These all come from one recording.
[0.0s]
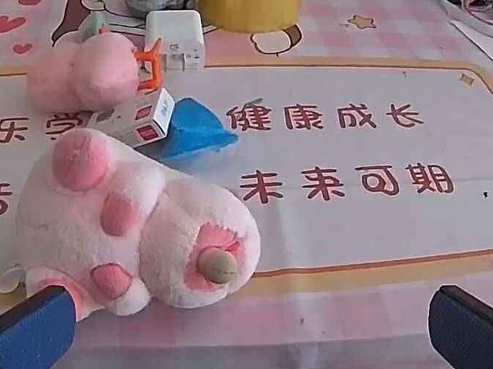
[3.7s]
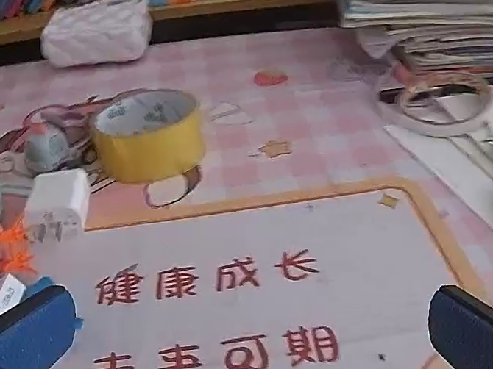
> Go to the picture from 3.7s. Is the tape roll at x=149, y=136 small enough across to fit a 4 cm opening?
Nope
